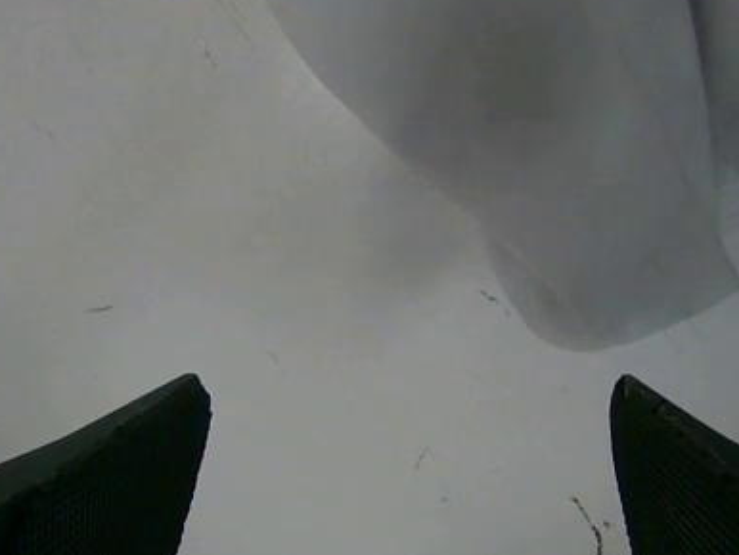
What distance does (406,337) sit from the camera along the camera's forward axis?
236 millimetres

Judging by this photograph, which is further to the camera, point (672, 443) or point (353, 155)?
point (353, 155)

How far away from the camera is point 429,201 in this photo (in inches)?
8.12

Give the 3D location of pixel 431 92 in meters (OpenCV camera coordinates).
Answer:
(0.016, -0.046, 0.189)

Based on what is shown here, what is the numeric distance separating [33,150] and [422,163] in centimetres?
12.9

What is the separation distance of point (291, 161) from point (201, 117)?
2.8 cm

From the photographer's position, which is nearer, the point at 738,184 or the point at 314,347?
the point at 738,184

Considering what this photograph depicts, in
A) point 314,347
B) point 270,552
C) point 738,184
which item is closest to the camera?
point 738,184

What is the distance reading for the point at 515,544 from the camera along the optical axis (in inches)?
10.77

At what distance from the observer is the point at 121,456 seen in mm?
111

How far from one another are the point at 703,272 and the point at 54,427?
0.27 m

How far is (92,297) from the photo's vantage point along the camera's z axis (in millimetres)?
277

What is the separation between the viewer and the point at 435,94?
0.619 feet

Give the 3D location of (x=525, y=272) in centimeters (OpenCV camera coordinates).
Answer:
(4.4, -0.1, 20.8)

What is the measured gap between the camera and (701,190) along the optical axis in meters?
0.18

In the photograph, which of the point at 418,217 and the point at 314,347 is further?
the point at 314,347

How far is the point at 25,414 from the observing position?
33.6cm

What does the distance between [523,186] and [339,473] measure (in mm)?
144

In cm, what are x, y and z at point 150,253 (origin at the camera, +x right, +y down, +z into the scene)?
(-7.2, -0.8, 25.5)

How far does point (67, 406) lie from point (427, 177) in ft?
0.66

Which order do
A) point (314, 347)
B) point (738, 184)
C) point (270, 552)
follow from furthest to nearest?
point (270, 552)
point (314, 347)
point (738, 184)

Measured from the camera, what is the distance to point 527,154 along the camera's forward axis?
0.615ft

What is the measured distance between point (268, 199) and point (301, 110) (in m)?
0.03
